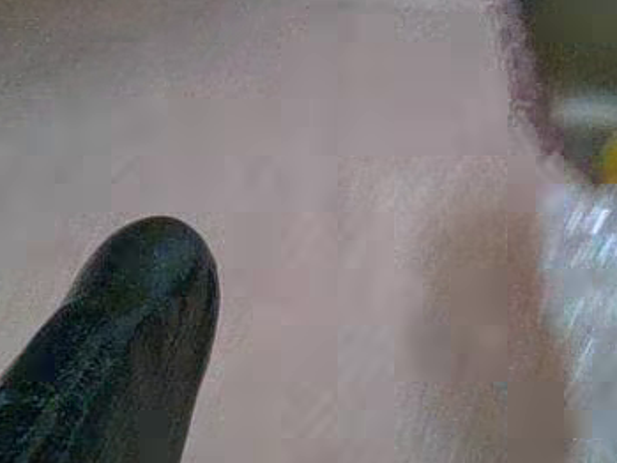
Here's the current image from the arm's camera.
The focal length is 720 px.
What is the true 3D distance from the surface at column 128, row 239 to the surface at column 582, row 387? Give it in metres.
0.070 metres

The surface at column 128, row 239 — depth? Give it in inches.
3.7 inches

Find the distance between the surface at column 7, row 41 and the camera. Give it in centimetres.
24.9 centimetres

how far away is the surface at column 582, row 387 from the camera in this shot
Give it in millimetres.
106 millimetres

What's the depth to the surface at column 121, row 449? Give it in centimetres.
7.0 centimetres

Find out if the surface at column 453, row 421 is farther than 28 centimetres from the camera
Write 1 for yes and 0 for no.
0

